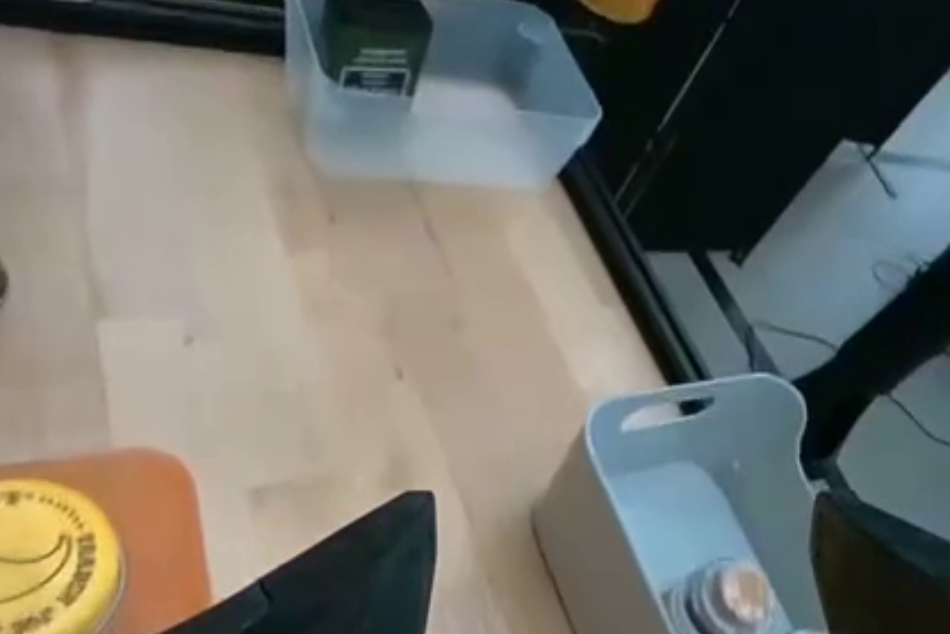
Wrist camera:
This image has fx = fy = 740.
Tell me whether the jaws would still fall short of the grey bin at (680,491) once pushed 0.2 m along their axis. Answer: yes
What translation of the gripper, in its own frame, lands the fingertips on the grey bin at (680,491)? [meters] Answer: 0.057 right / 0.141 down / 0.273 forward
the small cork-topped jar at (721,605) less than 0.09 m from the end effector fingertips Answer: no
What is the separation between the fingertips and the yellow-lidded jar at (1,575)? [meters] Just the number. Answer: 0.158
